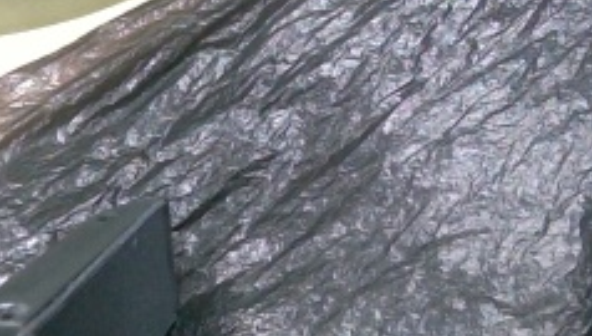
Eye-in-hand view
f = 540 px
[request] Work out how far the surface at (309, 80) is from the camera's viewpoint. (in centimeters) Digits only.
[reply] 13.8
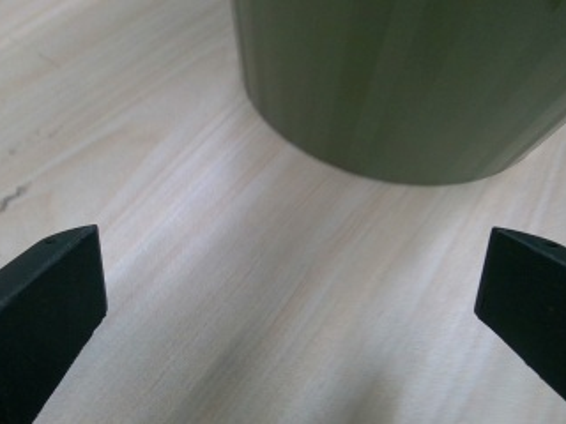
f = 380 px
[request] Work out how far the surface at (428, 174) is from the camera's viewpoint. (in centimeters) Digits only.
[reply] 16.2
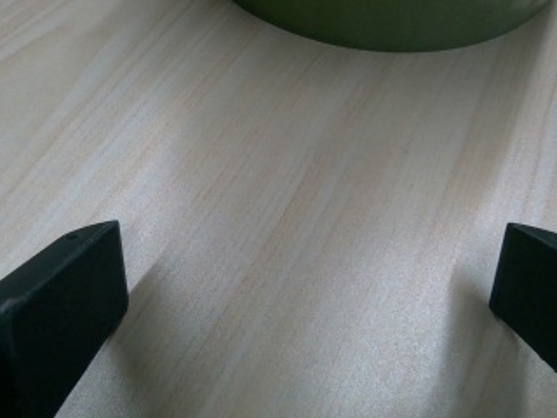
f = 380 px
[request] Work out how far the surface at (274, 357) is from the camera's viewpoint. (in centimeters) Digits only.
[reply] 9.0
